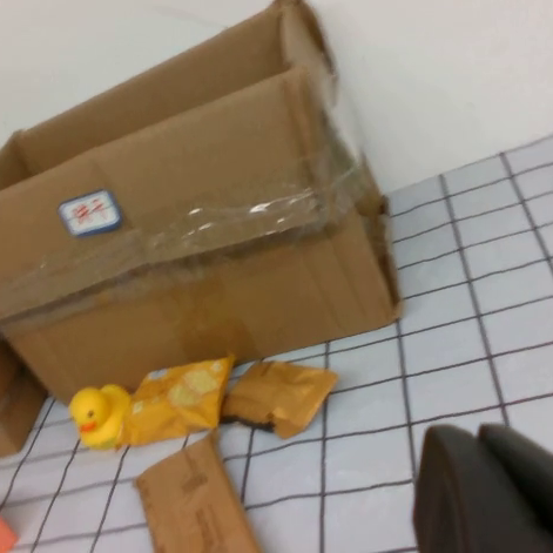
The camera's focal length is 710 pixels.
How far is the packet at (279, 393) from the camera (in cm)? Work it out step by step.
Physical span: about 4.3 cm
Edge pixels: (269, 430), (288, 363)
Span in the image = sqrt((288 - 269)^2 + (430 - 363)^2) = 70 px
Depth = focal length * physical span / span in the image = 710 * 4.3 / 70 = 43.6 cm
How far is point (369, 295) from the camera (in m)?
0.445
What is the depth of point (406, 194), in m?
0.586
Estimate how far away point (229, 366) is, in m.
0.472
